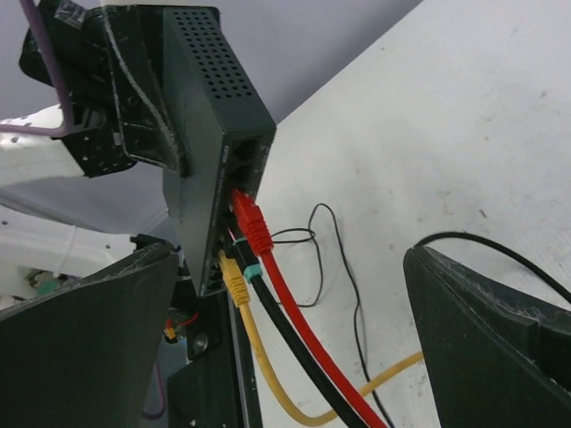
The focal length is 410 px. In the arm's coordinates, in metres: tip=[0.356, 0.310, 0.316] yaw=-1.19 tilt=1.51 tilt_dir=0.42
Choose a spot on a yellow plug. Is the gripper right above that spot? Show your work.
Yellow plug: pixel (237, 292)
Spot straight below the gripper: (510, 389)
Gap right in the picture ≈ -0.077 m
Gap up in the picture ≈ 0.022 m
Picture right, in the arm's axes = (cos(yaw), sin(yaw)) = (cos(-1.19), sin(-1.19)) = (0.372, -0.928)
Picture up, in the arm's axes = (-sin(yaw), cos(yaw)) = (0.928, 0.372)
Move = gap right * picture right + gap up * picture up = -0.077 * (0.372, -0.928) + 0.022 * (0.928, 0.372) = (-0.008, 0.080) m
New position = tip + move = (0.356, 0.310) + (-0.008, 0.080) = (0.348, 0.390) m
Distance to move = sqrt((-0.008)^2 + 0.080^2) = 0.080 m
Lined up (within 0.02 m)? 0.080 >= 0.02, so no
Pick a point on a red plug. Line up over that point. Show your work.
Red plug: pixel (249, 215)
Spot straight below the gripper: (510, 389)
Gap right in the picture ≈ -0.034 m
Gap up in the picture ≈ 0.036 m
Picture right, in the arm's axes = (cos(yaw), sin(yaw)) = (cos(-1.19), sin(-1.19)) = (0.372, -0.928)
Picture up, in the arm's axes = (-sin(yaw), cos(yaw)) = (0.928, 0.372)
Move = gap right * picture right + gap up * picture up = -0.034 * (0.372, -0.928) + 0.036 * (0.928, 0.372) = (0.021, 0.045) m
New position = tip + move = (0.356, 0.310) + (0.021, 0.045) = (0.377, 0.355) m
Distance to move = sqrt(0.021^2 + 0.045^2) = 0.050 m
Lined up already (within 0.02 m)? 0.050 >= 0.02, so no
